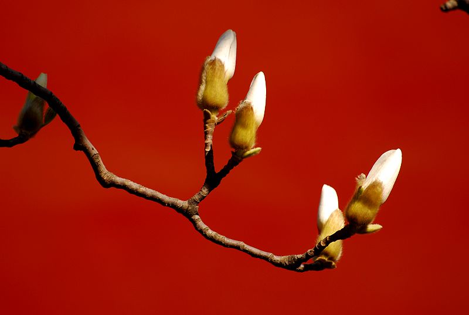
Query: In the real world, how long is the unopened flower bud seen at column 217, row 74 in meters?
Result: 0.062
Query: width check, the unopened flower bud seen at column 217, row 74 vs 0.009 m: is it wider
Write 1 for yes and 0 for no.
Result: 1
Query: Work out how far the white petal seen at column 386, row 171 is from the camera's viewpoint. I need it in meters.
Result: 0.600
